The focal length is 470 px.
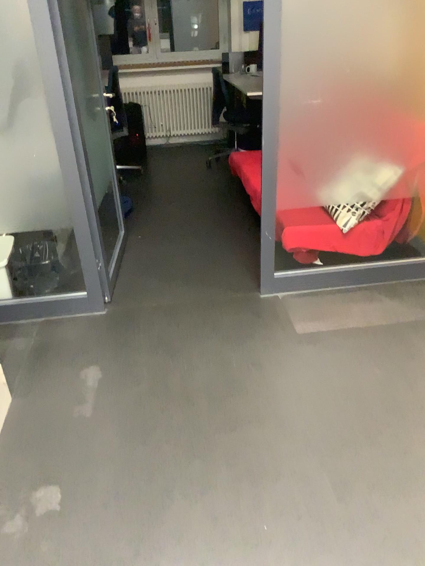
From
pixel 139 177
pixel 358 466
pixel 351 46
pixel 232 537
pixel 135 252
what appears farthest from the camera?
pixel 139 177

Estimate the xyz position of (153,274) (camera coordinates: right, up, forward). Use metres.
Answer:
(-0.38, 0.02, 3.03)

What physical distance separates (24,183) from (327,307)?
1.69 metres

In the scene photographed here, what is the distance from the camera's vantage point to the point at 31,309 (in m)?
2.57

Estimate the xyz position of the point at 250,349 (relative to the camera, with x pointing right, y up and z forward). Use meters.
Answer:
(0.19, -0.36, 2.30)

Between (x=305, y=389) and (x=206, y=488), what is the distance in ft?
2.09

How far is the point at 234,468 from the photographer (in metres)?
1.69

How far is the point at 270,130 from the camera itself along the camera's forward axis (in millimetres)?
2330

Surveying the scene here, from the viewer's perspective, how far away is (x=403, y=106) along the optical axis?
234 centimetres

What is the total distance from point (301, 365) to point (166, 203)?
8.03ft

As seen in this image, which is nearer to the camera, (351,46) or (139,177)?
(351,46)

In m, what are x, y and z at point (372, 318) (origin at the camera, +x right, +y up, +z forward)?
(0.84, -0.22, 2.47)

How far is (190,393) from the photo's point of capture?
2047 millimetres

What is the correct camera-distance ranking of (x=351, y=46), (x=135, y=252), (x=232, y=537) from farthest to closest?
(x=135, y=252), (x=351, y=46), (x=232, y=537)

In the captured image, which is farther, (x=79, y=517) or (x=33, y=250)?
(x=33, y=250)

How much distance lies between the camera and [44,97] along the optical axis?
2088mm

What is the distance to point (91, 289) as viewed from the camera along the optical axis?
2543 millimetres

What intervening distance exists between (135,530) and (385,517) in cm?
80

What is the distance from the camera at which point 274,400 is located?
77.9 inches

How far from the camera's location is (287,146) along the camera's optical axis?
2346 millimetres

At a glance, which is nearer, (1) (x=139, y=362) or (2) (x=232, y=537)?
(2) (x=232, y=537)

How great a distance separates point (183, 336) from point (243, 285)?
59cm

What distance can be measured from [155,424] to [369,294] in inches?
57.5
